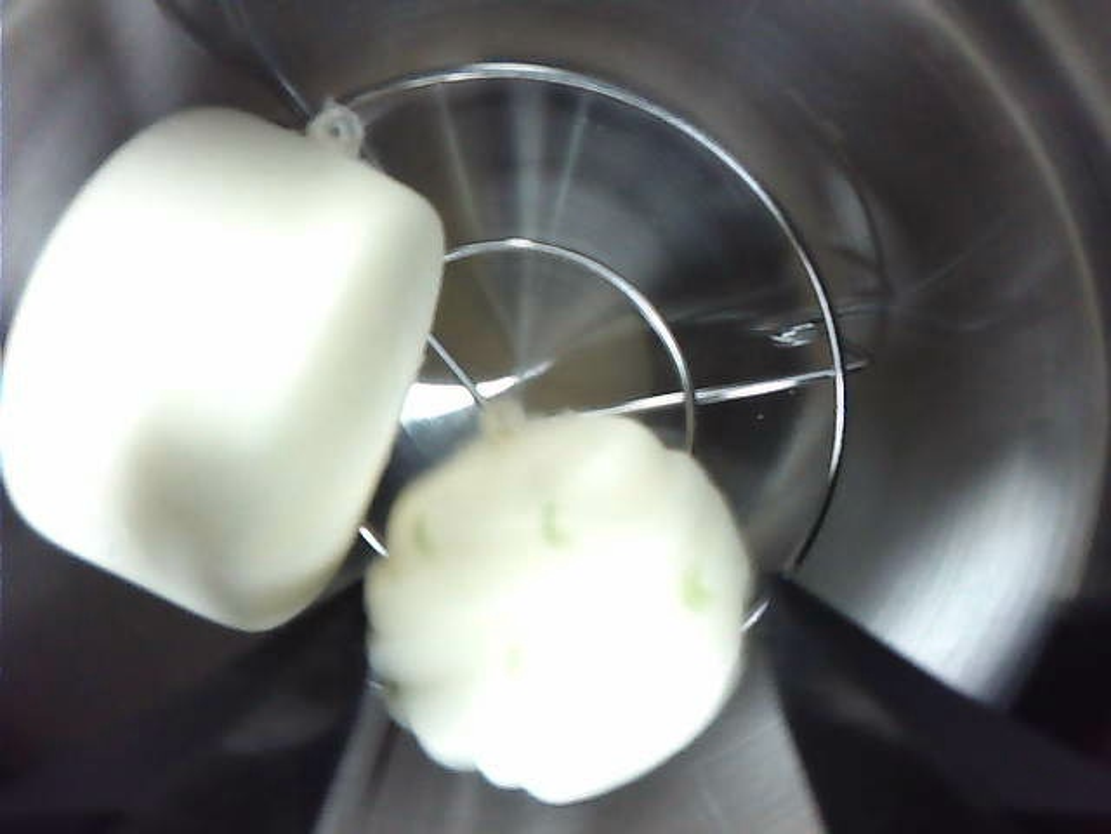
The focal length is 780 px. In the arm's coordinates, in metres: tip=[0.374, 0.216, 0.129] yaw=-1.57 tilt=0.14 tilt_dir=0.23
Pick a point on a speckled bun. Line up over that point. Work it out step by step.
Speckled bun: pixel (556, 598)
Spot straight below the gripper: (575, 602)
Error right in the picture ≈ -0.003 m
Error up in the picture ≈ 0.009 m
Picture right, in the arm's axes = (cos(yaw), sin(yaw)) = (cos(-1.57), sin(-1.57)) = (0.001, -1.000)
Picture up, in the arm's axes = (-sin(yaw), cos(yaw)) = (1.000, 0.001)
Move = error right × picture right + error up × picture up = -0.003 × (0.001, -1.000) + 0.009 × (1.000, 0.001) = (0.009, 0.003) m
Target = tip + move = (0.374, 0.216) + (0.009, 0.003) = (0.383, 0.219) m
Length of the move = √(0.009² + 0.003²) = 0.009 m
Lined up before moving (within 0.02 m)? 0.009 < 0.02, so yes
